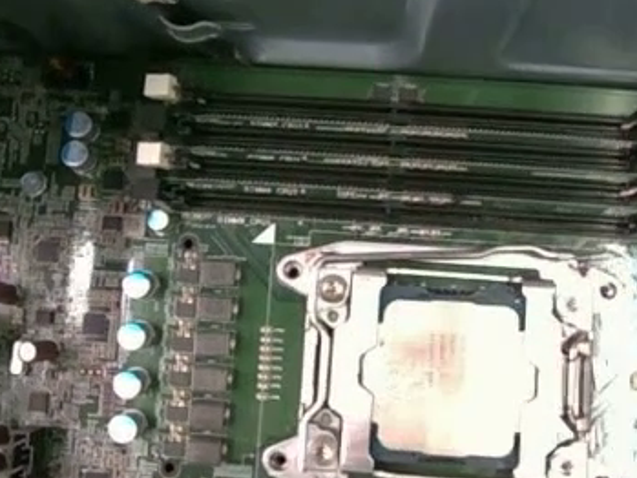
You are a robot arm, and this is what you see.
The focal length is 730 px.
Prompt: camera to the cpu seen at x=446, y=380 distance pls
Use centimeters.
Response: 20.7 cm

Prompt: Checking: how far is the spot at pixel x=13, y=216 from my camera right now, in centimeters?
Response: 22.6 cm

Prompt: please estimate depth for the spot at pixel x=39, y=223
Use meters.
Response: 0.225 m

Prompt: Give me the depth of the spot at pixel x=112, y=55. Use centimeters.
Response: 22.9 cm

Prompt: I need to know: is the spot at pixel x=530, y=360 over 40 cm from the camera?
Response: Nope

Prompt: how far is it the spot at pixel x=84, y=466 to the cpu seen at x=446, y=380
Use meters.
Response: 0.110 m

